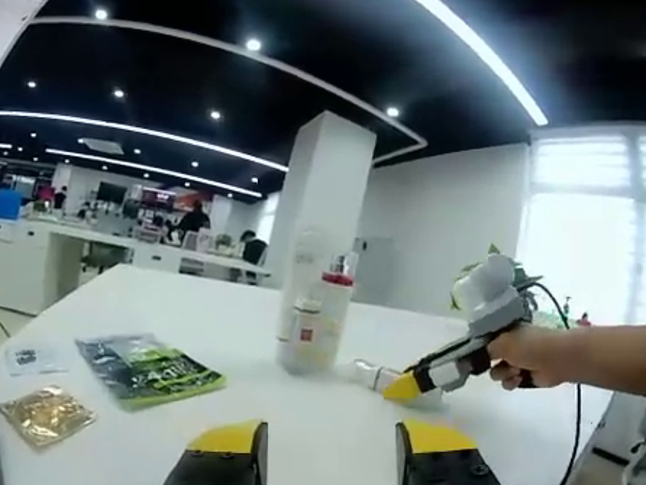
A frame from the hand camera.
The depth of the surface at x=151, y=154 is 517 centimeters.
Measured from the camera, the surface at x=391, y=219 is 379 centimeters away.
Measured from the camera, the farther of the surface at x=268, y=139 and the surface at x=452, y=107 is the surface at x=268, y=139.
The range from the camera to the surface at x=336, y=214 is 316 centimeters.
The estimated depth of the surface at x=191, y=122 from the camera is 402 centimeters.
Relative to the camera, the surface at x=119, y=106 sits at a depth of 348 centimeters.
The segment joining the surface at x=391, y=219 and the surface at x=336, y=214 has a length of 96 centimeters.
